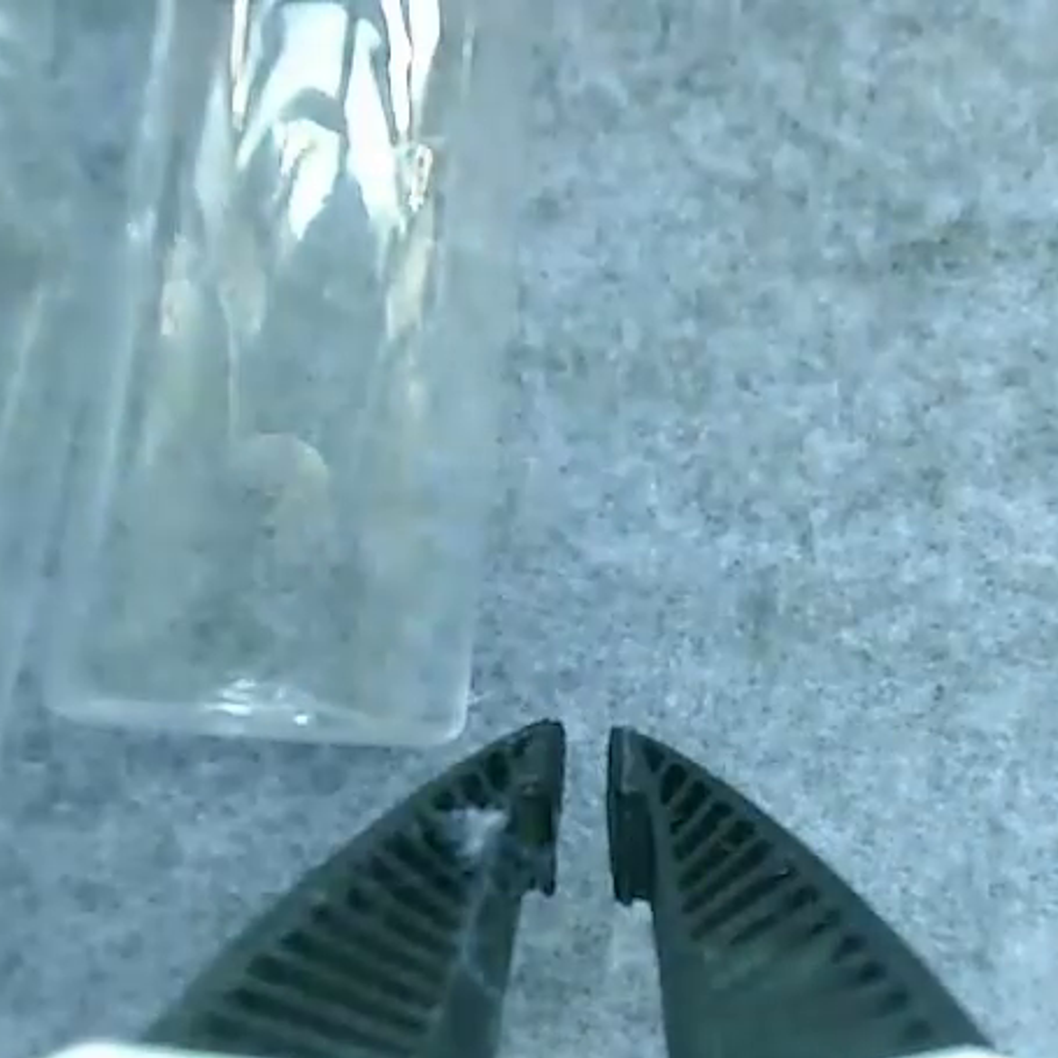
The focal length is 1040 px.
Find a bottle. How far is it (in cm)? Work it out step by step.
Pixel: (268, 580)
Opposite edges: (116, 340), (497, 385)
Size in pixels = √((497 − 116)² + (385 − 340)²) = 384 px
Real size ≈ 4.8 cm
Depth = focal length × real size ÷ size in pixels = 1040 × 4.8 ÷ 384 = 13.0 cm
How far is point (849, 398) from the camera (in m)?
0.142
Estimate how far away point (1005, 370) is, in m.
0.144
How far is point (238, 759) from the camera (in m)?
0.129
